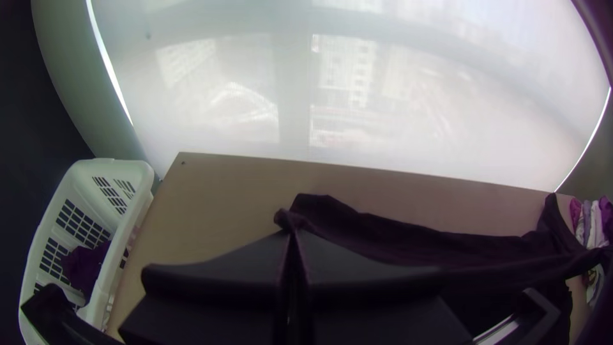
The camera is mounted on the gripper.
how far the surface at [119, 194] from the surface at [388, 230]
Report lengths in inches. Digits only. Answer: 22.4
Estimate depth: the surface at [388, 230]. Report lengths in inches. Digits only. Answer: 9.7
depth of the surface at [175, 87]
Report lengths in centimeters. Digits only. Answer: 50.2
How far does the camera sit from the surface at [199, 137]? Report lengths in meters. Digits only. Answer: 0.637
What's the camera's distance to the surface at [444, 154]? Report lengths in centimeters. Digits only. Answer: 53.8
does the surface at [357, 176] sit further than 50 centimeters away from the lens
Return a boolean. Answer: False
